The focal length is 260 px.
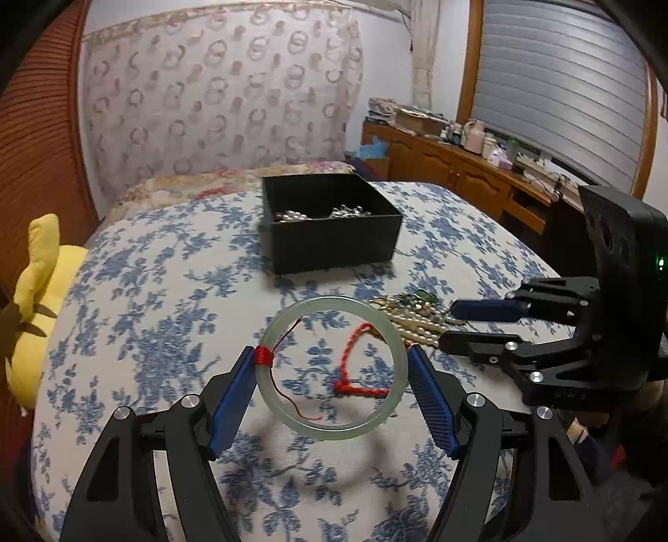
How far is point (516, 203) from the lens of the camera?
105.2cm

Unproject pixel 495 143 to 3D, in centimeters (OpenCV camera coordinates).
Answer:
(106.6, -92.4, 125.5)

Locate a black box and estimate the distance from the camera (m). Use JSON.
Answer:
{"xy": [329, 225], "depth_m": 0.221}

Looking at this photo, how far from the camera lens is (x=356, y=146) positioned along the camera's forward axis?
2185 mm

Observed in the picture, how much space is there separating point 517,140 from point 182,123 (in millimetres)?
2446

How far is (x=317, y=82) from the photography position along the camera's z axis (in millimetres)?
1625

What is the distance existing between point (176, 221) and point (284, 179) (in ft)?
0.551

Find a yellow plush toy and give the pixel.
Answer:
(37, 300)

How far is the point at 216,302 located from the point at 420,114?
1.873 metres

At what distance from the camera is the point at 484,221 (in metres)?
0.410

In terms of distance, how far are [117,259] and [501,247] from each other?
54.9cm

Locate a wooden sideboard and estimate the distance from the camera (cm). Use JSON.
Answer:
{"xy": [459, 175], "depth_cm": 134.5}

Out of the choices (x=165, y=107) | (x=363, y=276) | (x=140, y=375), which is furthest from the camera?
(x=165, y=107)

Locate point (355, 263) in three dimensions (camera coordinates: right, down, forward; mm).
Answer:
(23, -21, 264)

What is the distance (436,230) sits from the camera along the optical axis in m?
0.348

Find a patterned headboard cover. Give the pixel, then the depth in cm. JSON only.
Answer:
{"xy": [217, 96], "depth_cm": 140.9}

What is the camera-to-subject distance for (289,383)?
6.36 inches

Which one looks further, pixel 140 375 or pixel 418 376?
pixel 140 375

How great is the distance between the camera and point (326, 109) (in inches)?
71.39

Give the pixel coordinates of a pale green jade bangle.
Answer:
(392, 333)

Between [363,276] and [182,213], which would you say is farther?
[182,213]

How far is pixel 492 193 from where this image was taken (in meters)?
1.173
